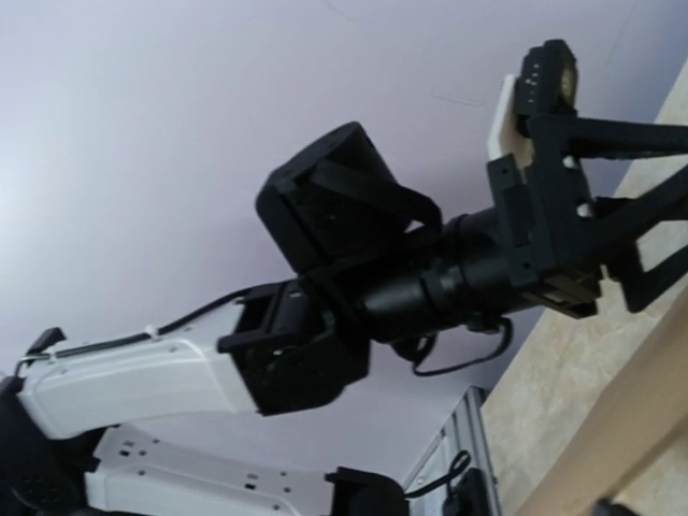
Depth to the point at x=376, y=390, please.
a. 55.2 in b. 121.2 in c. 11.5 in d. 25.2 in
d.
Given the point at x=34, y=467 and the point at x=330, y=33, return the one closer to the camera.
a. the point at x=34, y=467 b. the point at x=330, y=33
a.
Is the point at x=219, y=462 further away from the camera than the point at x=89, y=144?
a. No b. Yes
a.
How far off is the point at x=519, y=153 from whoever took this picture?
a. 21.6 in b. 11.1 in
b.
